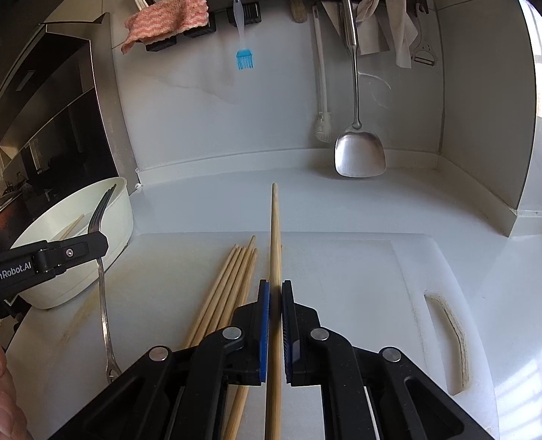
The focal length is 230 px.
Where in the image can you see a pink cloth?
(167,15)

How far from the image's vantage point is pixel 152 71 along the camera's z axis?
0.395 metres

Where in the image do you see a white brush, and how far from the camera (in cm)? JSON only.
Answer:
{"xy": [323, 129], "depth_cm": 42.6}

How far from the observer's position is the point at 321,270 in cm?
20.4

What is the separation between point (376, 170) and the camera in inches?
14.88

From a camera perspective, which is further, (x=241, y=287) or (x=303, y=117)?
(x=303, y=117)

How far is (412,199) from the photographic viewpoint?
319 mm

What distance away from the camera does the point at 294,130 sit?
452 millimetres

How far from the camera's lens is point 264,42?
1.172ft

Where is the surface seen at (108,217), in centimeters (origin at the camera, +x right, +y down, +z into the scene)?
(-20.8, -0.7, 24.3)

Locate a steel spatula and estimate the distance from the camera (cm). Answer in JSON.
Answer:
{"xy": [359, 155], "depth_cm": 37.5}

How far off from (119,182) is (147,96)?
0.771 feet

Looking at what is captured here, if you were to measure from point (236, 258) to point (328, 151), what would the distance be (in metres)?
0.329

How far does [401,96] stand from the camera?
376 mm

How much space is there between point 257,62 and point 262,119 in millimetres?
123

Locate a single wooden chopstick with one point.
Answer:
(275, 227)

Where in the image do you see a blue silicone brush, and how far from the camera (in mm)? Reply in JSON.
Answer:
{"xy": [244, 58], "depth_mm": 328}

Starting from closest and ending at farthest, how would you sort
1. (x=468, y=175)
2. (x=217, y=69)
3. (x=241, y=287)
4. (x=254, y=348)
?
(x=254, y=348) < (x=241, y=287) < (x=468, y=175) < (x=217, y=69)

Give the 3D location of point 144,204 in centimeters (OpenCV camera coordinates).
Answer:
(-25.8, -3.6, 42.6)

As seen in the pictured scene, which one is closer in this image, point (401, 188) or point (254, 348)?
point (254, 348)

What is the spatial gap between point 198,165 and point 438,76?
58.3cm

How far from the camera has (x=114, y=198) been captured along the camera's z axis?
0.849 feet
